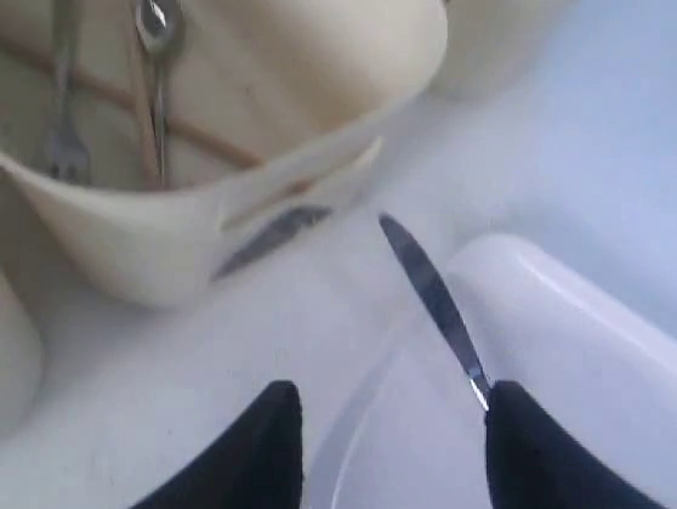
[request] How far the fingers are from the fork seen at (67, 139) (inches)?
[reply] 11.5
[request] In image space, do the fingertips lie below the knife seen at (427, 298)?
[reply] yes
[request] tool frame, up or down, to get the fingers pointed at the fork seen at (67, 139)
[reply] up
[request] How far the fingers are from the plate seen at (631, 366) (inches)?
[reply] 10.9
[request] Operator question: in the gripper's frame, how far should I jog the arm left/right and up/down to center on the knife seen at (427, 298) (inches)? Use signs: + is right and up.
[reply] (0.9, -2.6)
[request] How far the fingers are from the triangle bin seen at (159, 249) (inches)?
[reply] 5.2
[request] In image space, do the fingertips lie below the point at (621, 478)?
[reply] no
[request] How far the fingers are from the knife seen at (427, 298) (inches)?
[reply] 8.9
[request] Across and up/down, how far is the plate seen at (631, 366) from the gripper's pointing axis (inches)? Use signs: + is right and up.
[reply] (5.6, -4.3)
